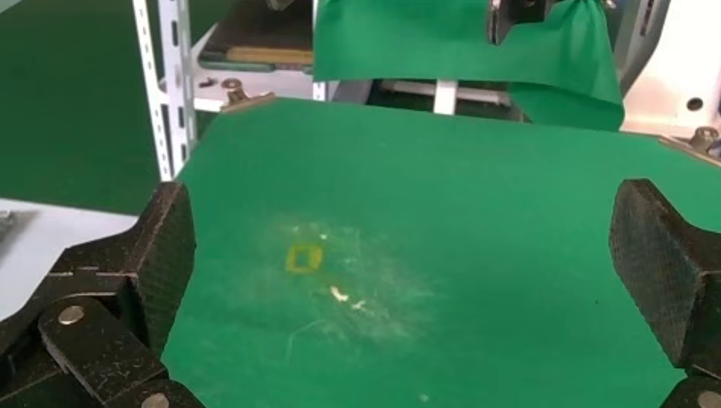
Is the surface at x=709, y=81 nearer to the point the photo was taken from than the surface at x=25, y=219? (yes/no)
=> no
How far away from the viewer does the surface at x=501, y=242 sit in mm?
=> Roughly 646 mm.
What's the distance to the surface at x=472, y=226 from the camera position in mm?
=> Maybe 661 mm.
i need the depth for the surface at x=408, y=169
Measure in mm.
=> 729 mm or so.
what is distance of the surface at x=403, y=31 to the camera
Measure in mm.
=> Depth: 1330 mm.
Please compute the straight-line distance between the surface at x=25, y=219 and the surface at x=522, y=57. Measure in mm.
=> 953 mm or so.
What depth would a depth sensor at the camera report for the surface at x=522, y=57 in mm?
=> It's 1311 mm away.
